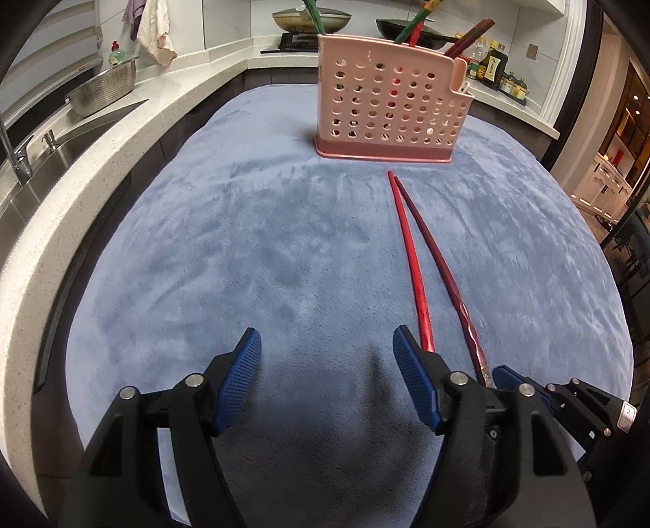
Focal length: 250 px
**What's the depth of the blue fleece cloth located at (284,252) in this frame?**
18.6 cm

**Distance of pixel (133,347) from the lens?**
13.4 cm

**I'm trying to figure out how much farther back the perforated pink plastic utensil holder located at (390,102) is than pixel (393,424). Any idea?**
9.7 cm

